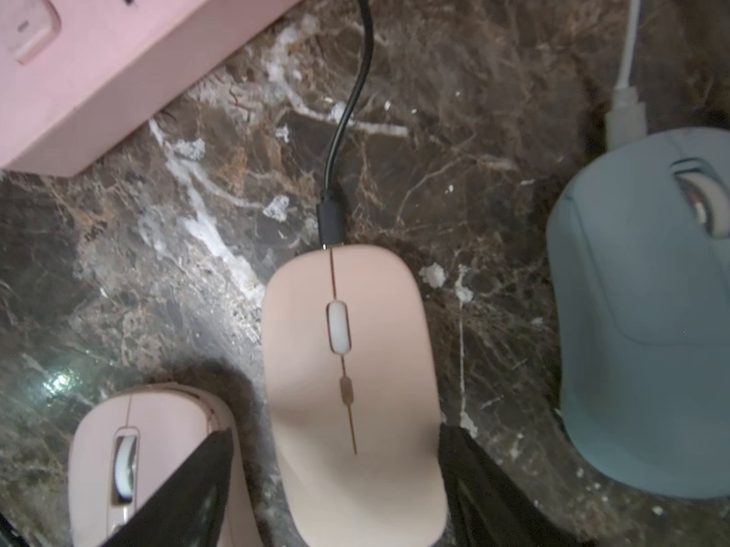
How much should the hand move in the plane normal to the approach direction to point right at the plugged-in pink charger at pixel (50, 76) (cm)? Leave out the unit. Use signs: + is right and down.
[-8.7, -9.6]
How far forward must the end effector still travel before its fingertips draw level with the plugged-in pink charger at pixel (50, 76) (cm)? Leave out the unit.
4.3
